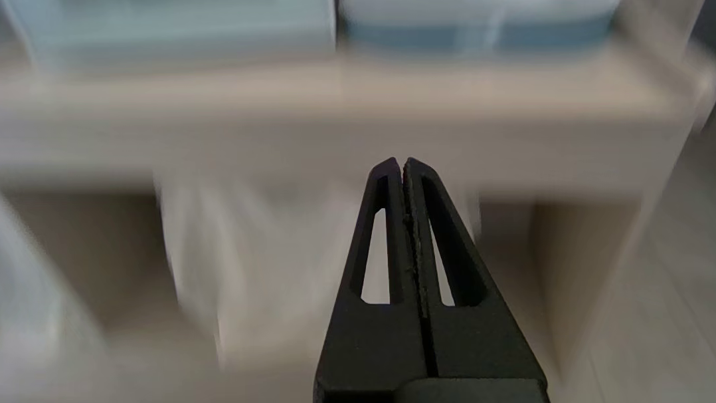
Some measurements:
| closer one (the spot at (654, 331), the spot at (535, 22)) | The spot at (535, 22). |
| the spot at (473, 61) z-depth | 49.1 centimetres. |
| the spot at (293, 373) depth (from camera) | 79.3 centimetres. |
